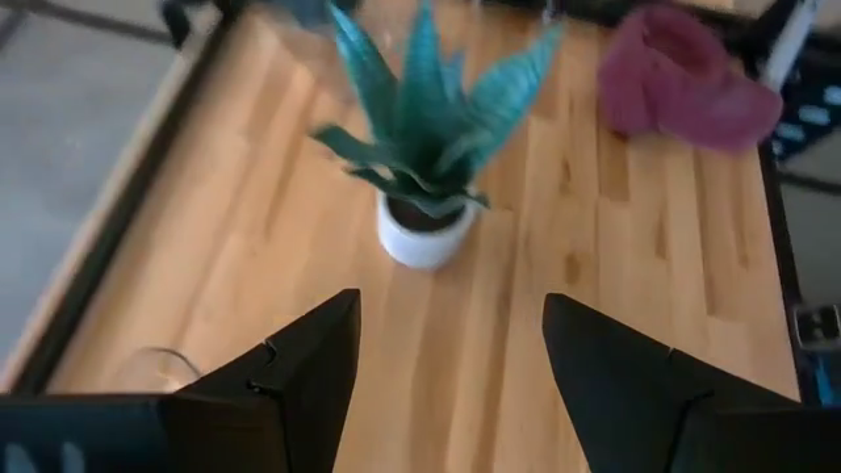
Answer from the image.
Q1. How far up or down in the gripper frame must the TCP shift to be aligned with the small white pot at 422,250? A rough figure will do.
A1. You'd move 10 cm down.

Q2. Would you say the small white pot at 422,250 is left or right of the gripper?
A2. Left!

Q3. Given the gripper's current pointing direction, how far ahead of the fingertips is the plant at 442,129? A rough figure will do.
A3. 25 cm from the fingertips.

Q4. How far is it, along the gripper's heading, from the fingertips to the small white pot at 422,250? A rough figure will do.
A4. Something like 30 cm.

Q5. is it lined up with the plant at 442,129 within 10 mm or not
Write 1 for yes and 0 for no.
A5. 0

